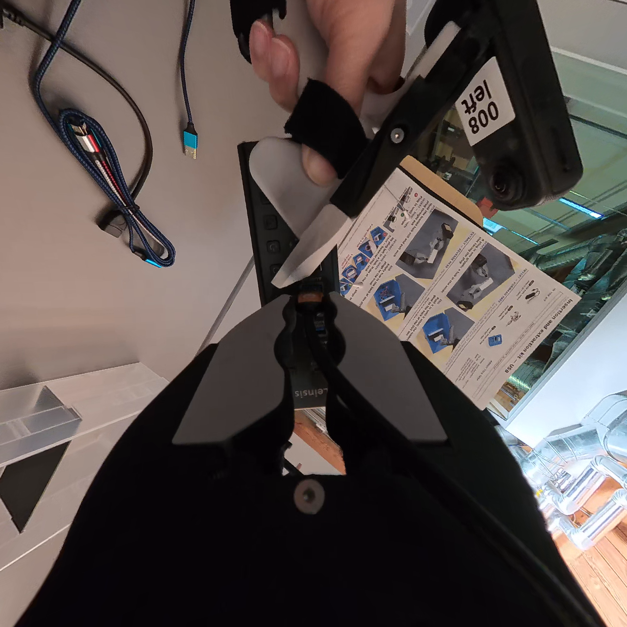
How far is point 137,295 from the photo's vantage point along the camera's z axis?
1.214 ft

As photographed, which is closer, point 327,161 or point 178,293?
point 327,161

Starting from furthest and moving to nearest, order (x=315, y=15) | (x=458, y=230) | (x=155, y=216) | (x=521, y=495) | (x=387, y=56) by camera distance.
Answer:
(x=458, y=230) → (x=155, y=216) → (x=387, y=56) → (x=315, y=15) → (x=521, y=495)

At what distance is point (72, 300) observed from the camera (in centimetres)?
30.1

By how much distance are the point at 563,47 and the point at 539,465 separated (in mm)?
3406

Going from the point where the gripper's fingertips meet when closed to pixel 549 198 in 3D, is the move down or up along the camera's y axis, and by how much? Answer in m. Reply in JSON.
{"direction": "up", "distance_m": 0.056}

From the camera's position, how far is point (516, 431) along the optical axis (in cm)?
238.5

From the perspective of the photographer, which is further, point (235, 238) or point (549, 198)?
point (235, 238)

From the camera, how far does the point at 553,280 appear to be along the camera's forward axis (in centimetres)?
49.3

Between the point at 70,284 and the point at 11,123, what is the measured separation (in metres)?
0.15

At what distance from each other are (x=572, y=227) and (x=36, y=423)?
6.82 m

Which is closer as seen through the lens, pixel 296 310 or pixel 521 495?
pixel 521 495

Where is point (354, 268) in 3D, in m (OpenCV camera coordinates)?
(0.080, -0.088, 0.511)

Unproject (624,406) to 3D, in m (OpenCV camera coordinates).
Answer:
(2.377, 0.707, 2.008)

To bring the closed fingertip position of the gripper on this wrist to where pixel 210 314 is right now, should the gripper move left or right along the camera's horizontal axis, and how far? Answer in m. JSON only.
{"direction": "left", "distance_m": 0.212}

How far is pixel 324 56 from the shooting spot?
0.13 meters

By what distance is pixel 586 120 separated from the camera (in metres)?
3.02

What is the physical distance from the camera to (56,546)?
0.63 meters

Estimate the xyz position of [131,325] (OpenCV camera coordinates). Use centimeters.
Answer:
(-27.1, 1.8, 39.2)

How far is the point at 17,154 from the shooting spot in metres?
0.20

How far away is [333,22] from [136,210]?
260mm

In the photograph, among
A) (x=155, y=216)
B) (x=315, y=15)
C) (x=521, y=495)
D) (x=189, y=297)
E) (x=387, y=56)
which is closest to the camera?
(x=521, y=495)

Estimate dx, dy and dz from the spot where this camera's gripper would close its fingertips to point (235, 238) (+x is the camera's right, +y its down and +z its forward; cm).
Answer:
(-13.6, -12.6, 32.2)

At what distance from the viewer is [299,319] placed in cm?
16.1

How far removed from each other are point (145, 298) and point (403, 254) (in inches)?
17.58

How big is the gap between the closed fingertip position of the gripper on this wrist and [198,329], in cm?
46.0

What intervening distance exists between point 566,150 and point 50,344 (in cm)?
48.9
